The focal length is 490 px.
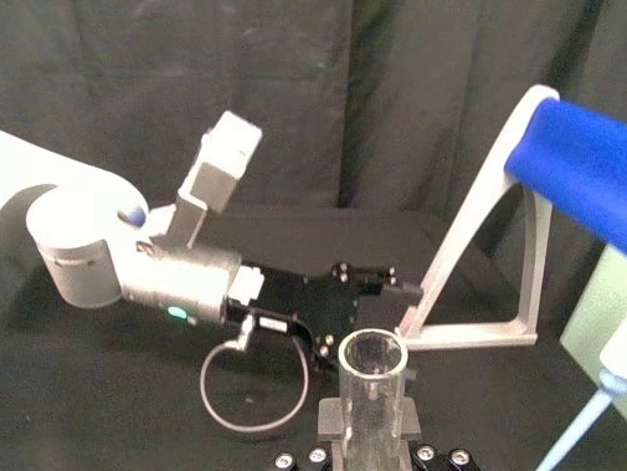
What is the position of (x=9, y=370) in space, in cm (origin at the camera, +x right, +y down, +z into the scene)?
(-27.0, 12.0, 43.6)

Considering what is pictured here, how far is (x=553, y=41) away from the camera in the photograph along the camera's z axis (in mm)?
715

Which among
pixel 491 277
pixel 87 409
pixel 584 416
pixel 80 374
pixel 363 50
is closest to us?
pixel 584 416

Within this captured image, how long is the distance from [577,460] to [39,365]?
488mm

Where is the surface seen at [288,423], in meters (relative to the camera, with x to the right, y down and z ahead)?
(-0.021, 0.160, 0.413)

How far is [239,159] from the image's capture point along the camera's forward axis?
269 mm

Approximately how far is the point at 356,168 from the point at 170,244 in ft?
1.685

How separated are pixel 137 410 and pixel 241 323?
129 millimetres

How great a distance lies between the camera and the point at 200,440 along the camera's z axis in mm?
389

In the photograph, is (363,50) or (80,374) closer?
(80,374)

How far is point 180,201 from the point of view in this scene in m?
0.297

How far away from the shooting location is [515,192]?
0.847 m

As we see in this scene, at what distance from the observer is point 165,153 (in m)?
0.779

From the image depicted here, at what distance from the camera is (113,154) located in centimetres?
77.5

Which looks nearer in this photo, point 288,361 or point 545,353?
point 288,361

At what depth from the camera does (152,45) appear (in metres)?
0.704

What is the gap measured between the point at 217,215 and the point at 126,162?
170 millimetres

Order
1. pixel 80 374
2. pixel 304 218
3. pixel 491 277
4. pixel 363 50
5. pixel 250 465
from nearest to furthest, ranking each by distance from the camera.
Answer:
pixel 250 465 < pixel 80 374 < pixel 491 277 < pixel 363 50 < pixel 304 218

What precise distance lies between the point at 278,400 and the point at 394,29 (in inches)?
21.44

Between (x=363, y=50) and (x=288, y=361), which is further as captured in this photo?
(x=363, y=50)

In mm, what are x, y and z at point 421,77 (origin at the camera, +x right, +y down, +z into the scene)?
(164, -238, 740)

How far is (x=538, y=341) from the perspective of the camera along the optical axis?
21.69 inches

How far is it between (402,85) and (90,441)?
24.32 inches
